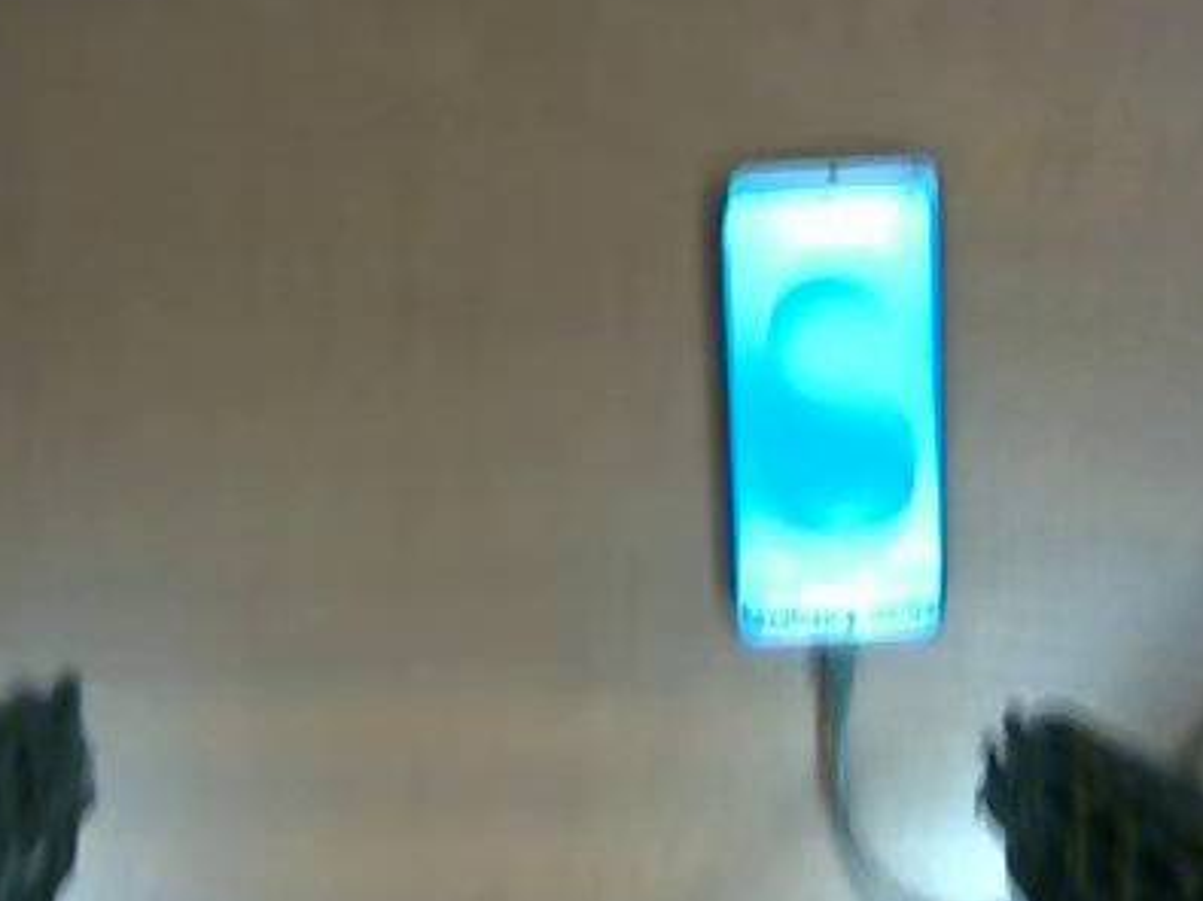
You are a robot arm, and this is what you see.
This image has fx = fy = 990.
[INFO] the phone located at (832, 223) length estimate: 17.2 cm
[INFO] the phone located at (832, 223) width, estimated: 7.6 cm
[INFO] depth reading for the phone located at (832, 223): 34.1 cm
